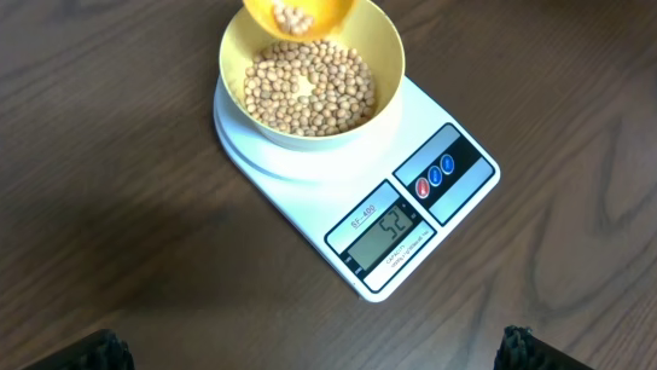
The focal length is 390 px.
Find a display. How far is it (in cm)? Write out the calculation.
Location: (394, 224)
Endpoints: (355, 261), (404, 214)
Apparent size = sqrt((404 - 355)**2 + (261 - 214)**2) = 68 px
Physical size ~ 5.1 cm
Distance from the camera = focal length * physical size / apparent size = 390 * 5.1 / 68 = 29.2 cm
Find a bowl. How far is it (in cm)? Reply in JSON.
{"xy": [367, 35], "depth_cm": 28.0}
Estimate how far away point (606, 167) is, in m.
0.330
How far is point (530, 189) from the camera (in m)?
0.320
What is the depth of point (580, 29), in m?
0.375
